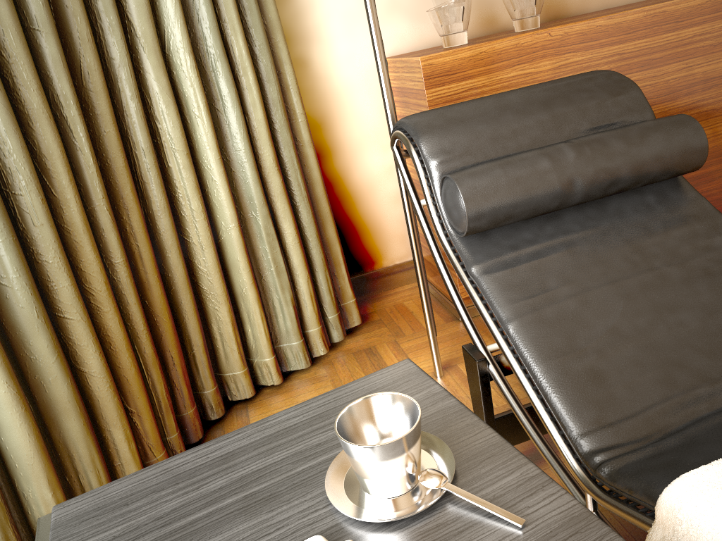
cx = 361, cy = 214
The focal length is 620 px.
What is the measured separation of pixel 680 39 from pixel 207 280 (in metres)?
1.73

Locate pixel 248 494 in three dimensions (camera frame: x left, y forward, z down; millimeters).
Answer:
(132, 730, 329)

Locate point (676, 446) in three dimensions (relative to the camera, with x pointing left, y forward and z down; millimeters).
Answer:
(-464, 917, 342)

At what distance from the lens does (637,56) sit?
6.79ft

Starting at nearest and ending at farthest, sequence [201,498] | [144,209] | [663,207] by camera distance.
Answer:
[201,498]
[663,207]
[144,209]

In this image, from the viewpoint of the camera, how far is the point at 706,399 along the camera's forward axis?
3.34 ft

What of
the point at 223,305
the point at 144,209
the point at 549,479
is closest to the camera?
the point at 549,479

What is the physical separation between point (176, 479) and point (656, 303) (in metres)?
0.88

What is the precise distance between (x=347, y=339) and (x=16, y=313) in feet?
3.82

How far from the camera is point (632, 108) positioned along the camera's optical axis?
1.42 metres

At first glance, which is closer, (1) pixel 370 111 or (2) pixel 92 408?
(2) pixel 92 408

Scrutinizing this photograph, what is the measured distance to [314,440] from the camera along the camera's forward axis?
2.64ft

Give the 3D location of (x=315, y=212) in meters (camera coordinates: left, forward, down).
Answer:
(0.15, 2.10, -0.01)

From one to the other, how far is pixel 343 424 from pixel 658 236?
0.86 meters

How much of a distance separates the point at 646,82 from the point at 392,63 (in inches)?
33.9

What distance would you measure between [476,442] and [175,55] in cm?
132

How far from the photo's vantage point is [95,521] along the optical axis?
74cm

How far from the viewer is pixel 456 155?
133cm

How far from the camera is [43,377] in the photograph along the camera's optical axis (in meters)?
1.27

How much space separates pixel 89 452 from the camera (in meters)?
1.33

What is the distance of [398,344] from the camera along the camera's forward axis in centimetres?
207

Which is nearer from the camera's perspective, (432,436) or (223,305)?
(432,436)

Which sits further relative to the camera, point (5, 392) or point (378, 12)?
point (378, 12)
